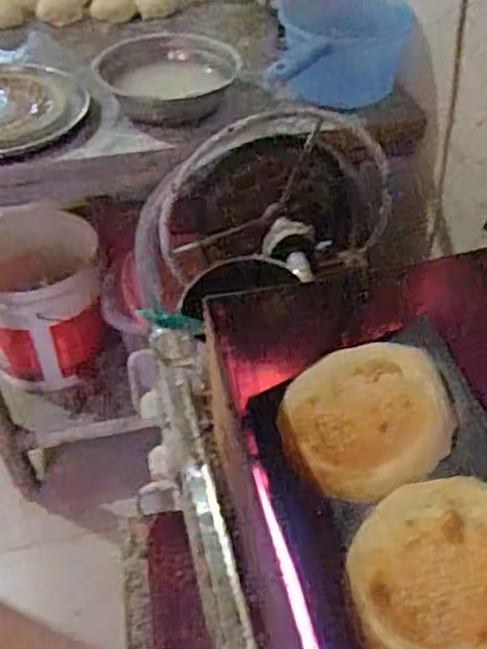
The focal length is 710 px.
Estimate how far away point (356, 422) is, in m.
0.589
